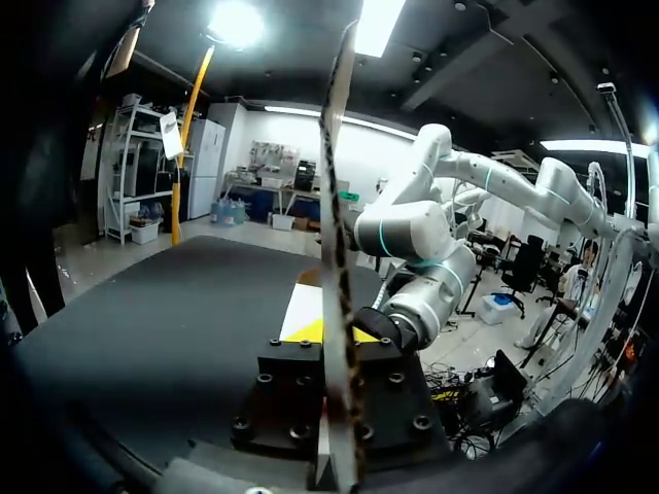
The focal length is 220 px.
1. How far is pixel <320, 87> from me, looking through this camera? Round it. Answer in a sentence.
The camera is 390 centimeters from pixel <320, 87>.
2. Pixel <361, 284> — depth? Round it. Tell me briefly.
60 centimeters or so.
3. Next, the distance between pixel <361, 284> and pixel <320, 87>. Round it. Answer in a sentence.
My estimate is 480 centimeters.
